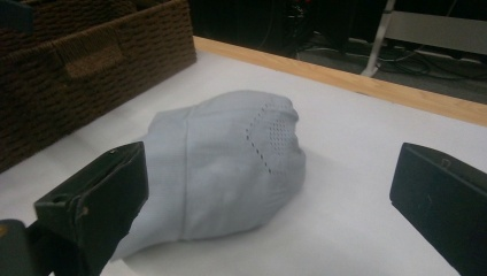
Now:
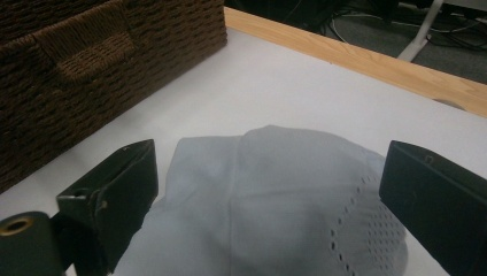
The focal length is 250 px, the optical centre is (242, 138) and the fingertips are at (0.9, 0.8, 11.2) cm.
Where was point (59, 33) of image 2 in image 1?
[70, 43]
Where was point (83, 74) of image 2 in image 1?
[84, 74]
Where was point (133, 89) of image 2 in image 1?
[121, 90]
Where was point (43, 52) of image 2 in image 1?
[57, 55]
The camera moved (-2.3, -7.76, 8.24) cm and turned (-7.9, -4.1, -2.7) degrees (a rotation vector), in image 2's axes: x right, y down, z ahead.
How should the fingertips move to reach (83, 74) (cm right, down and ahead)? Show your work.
Match in image 1: (84, 74)
Lens distortion: small
Without the rotation = (84, 74) rotated by (7.9, 4.1, 2.7) degrees = (105, 32)
Shift in y = 32 - 74 = -42 px
Pixels from centre = 32 - 138 = -106 px
Depth = (focal length × move down - pixels from centre × move ahead) / shift = (250 × (-7.76) - (-106) × 8.24) / (-42) = (-1940 - (-873.44)) / (-42) = -1066.56 / (-42) = 25.4 cm
Right of the camera ≈ -16.3 cm
Down from the camera ≈ -6.6 cm
Offset = (right, down, depth) - fingertips = (-16.3, -6.6, 25.4) - (0.9, 0.8, 11.2) = (-17.2, -7.4, 14.2) cm
Would the fingertips close on that exact spot? no
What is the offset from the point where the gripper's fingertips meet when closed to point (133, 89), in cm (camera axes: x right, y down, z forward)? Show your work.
Match in image 1: (121, 90)
Lens distortion: small
Without the rotation = (121, 90) rotated by (7.9, 4.1, 2.7) degrees = (141, 50)
Shift in y = 50 - 89 = -39 px
Pixels from centre = 50 - 138 = -88 px
Depth = (focal length × move down - pixels from centre × move ahead) / shift = (250 × (-7.76) - (-88) × 8.24) / (-39) = (-1940 - (-725.12)) / (-39) = -1214.88 / (-39) = 31.2 cm
Right of the camera = (x - centre x) × depth / focal length = (133 - 242) × 31.2 / 250 = -13.6 cm
Down from the camera = (y - centre y) × depth / focal length = (89 - 138) × 31.2 / 250 = -6.1 cm
Offset = (right, down, depth) - fingertips = (-13.6, -6.1, 31.2) - (0.9, 0.8, 11.2) = (-14.5, -6.9, 20.0) cm
Would the fingertips close on that exact spot? no
